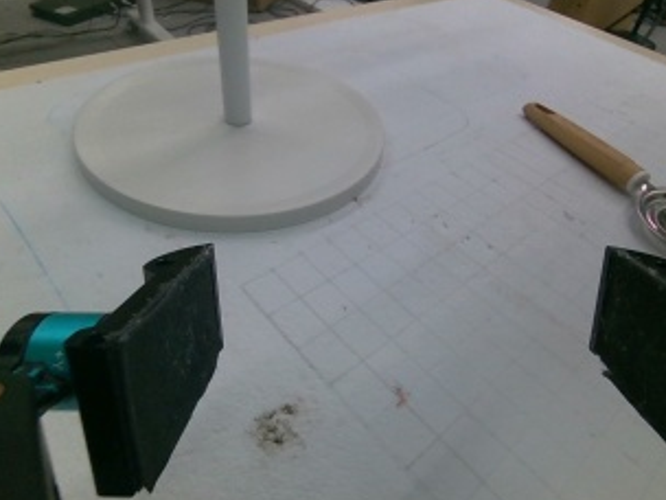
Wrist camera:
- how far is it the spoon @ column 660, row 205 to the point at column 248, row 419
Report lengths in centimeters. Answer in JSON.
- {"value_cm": 30.4}
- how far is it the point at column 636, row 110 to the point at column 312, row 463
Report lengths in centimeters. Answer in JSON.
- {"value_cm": 45.3}
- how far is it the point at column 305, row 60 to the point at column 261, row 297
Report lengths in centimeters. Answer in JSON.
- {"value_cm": 28.6}
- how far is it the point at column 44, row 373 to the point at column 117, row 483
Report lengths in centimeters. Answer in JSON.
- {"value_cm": 1.9}
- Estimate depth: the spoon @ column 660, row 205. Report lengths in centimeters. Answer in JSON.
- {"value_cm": 31.5}
